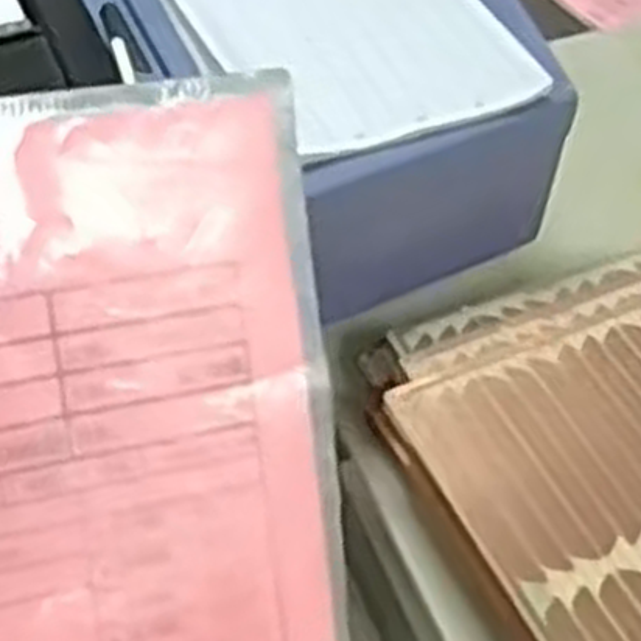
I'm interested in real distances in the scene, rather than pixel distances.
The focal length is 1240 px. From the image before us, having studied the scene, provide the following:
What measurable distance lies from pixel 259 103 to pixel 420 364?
2.306 ft

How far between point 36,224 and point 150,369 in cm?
3.4

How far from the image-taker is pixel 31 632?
0.730 ft

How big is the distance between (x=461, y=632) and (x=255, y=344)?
2.280 ft

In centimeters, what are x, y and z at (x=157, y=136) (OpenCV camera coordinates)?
(-2.9, -3.3, 22.3)

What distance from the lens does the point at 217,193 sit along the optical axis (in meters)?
0.227

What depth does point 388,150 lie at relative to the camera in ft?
2.796

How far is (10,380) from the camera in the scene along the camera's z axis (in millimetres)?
216

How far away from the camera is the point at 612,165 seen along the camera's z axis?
3.986ft

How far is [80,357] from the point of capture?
0.221 m

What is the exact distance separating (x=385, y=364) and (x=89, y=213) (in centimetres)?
75.4

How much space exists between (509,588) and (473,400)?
0.425 ft

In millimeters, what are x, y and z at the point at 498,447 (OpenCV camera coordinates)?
(119, 84, 885)

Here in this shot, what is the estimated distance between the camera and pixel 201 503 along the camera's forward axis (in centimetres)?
23.2

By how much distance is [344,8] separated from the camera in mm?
942

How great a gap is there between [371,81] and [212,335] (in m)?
0.684

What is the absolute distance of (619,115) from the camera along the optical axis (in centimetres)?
123.6

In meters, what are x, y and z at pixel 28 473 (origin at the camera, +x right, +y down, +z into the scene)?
(-0.051, 0.027, 0.219)
